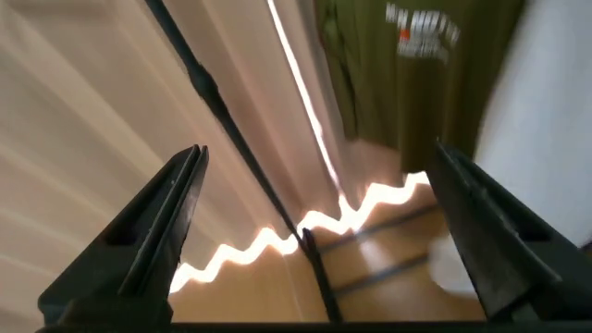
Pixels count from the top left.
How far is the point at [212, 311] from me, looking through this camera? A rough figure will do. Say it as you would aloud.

one hundred four centimetres

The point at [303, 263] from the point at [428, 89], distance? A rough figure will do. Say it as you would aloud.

seventy-three centimetres

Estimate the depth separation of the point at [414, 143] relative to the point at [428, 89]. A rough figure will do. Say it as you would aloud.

eleven centimetres

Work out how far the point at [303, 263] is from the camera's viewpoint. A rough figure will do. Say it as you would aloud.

one hundred four centimetres

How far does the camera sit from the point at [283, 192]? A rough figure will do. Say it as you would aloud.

eighty-eight centimetres

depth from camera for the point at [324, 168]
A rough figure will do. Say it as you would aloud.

eighty-five centimetres

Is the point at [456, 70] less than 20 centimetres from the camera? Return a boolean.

false

